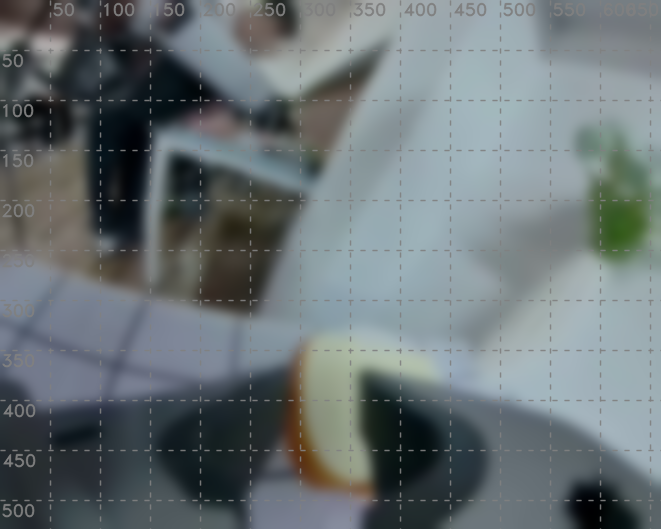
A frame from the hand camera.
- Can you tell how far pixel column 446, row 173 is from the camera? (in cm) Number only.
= 39.7
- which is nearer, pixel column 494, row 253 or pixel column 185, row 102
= pixel column 185, row 102
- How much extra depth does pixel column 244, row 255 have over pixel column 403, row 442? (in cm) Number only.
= 139.0
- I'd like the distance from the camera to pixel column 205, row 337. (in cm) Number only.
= 12.8
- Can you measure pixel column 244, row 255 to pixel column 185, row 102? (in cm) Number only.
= 144.4
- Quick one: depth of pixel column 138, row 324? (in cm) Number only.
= 11.3
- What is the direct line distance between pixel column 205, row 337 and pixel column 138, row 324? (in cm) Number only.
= 4.7
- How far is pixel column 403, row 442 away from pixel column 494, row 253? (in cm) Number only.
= 40.6
